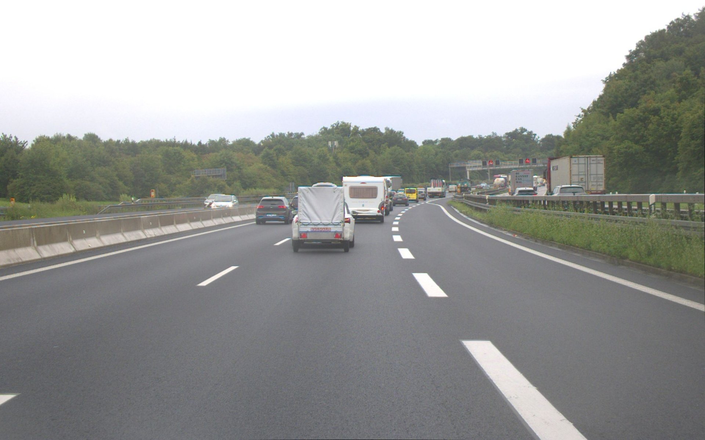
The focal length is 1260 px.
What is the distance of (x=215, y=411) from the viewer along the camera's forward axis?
892 cm

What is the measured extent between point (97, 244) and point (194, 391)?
25366 mm

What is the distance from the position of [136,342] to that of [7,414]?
4348 mm

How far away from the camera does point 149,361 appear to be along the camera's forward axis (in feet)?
38.6

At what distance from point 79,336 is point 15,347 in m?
1.08

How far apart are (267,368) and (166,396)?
1554 millimetres

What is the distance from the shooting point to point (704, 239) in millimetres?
24327

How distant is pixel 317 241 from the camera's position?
34253 mm

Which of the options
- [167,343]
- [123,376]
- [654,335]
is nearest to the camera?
[123,376]

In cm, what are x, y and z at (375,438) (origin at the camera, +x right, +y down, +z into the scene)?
(16, 141, 798)

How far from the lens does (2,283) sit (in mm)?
22179

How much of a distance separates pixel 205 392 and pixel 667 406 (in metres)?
3.51

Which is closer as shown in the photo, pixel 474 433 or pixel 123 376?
pixel 474 433

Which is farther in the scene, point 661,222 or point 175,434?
point 661,222

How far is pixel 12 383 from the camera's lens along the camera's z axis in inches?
402

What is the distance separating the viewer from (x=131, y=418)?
28.5 feet

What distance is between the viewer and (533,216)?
51629mm

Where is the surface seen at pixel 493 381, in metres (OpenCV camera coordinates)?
(1.19, 1.37, 10.42)

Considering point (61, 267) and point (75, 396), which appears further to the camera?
point (61, 267)

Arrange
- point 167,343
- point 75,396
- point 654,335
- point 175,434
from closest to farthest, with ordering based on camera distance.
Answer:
point 175,434 < point 75,396 < point 167,343 < point 654,335

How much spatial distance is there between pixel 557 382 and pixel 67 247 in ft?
74.6

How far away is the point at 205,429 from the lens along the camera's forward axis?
826 cm

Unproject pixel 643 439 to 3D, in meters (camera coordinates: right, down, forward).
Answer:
(1.88, 1.42, 8.04)
